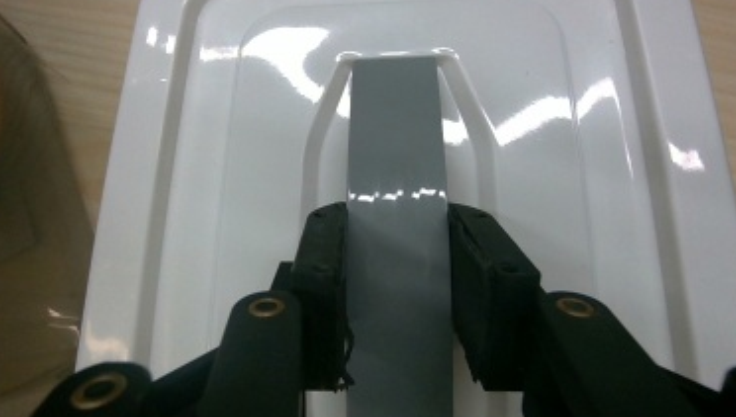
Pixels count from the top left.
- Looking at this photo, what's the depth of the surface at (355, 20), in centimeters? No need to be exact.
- It's 18 cm away.
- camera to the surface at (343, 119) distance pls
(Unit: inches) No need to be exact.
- Approximately 7 in.
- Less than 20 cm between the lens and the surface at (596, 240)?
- Yep.
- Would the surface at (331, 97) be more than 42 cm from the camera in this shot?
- Nope.
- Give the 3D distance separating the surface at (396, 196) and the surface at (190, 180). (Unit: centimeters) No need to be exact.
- Straight line: 10 cm.
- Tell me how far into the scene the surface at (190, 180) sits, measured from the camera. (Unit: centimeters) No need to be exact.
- About 17 cm from the camera.
